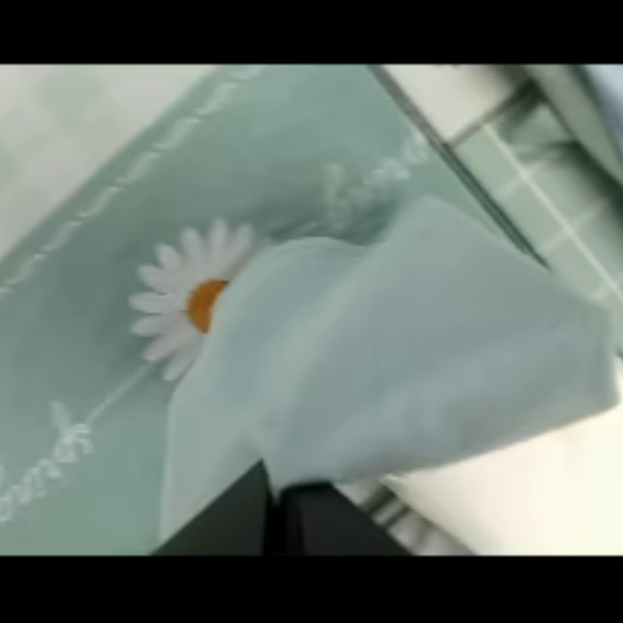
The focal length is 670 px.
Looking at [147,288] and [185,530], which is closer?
[185,530]

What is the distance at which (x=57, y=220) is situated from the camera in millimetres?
504

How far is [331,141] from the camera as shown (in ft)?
1.630

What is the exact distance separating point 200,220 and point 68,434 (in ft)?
0.627

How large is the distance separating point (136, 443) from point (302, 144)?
0.255 meters

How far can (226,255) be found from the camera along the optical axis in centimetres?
49.7

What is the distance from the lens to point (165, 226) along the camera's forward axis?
1.639ft

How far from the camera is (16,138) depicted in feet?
1.660

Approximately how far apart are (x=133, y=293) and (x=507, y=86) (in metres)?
0.312

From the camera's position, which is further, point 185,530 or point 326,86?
point 326,86

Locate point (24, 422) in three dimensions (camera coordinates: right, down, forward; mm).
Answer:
(-220, 85, 499)

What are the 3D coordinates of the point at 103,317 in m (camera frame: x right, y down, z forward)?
(-0.157, 0.004, 0.500)

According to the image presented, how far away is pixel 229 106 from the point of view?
0.500 meters

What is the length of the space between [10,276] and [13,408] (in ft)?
0.332

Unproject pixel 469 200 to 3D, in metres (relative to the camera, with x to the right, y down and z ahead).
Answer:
(0.113, -0.080, 0.495)

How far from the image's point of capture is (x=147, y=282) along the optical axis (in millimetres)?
500

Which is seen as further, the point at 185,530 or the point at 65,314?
the point at 65,314

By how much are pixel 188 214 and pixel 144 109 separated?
8.5 centimetres

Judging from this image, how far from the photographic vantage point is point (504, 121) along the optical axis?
0.506 m

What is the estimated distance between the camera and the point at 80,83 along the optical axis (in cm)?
50.3
